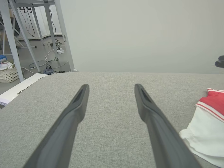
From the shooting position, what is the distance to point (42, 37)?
2.461 metres

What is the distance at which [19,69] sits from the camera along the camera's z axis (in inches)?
36.55

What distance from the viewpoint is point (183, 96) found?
294 millimetres

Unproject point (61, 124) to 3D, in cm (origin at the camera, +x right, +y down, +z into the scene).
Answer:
(-2.9, 2.3, 6.3)

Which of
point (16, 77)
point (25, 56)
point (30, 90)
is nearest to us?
point (30, 90)

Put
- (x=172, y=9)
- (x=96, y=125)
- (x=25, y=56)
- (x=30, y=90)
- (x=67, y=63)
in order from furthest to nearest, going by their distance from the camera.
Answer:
(x=25, y=56), (x=67, y=63), (x=172, y=9), (x=30, y=90), (x=96, y=125)

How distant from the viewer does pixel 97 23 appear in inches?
21.80

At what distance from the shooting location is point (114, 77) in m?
0.396

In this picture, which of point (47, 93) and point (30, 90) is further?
point (30, 90)

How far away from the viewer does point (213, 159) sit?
0.175 metres

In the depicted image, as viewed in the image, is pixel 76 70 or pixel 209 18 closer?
pixel 209 18

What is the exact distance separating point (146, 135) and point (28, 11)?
276.3cm

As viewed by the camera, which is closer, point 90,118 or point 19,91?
point 90,118

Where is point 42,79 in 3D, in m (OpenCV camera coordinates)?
(-0.271, -0.018, 0.432)

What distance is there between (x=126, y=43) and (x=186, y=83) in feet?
1.184

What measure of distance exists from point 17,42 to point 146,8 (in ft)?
8.366

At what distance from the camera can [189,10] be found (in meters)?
0.485

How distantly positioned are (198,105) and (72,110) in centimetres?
28.9

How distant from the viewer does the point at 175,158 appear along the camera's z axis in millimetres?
51

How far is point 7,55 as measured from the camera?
174.5 centimetres

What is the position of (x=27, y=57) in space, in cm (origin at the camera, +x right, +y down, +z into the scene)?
(-134.2, -41.4, 169.6)

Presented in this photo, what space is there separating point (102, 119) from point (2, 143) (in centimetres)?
20.4

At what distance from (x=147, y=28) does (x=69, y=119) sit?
593mm
